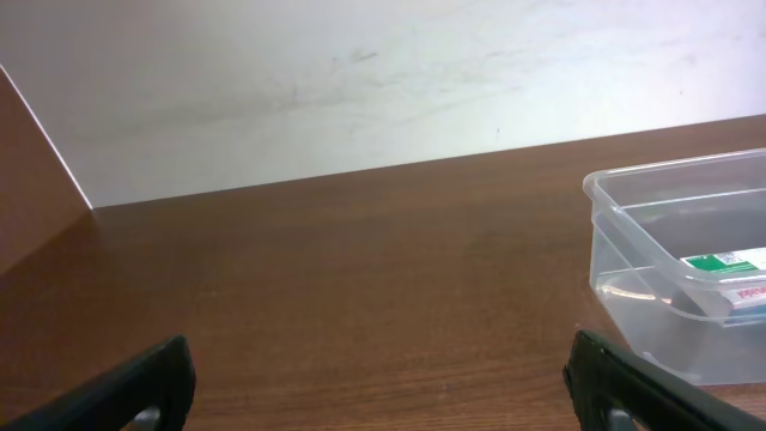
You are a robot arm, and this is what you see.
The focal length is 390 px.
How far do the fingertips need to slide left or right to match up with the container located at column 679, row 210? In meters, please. 0.234 m to the right.
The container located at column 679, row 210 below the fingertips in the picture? No.
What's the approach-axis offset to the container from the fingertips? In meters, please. 0.206 m from the fingertips.
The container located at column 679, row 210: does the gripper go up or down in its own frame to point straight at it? Move the gripper down.
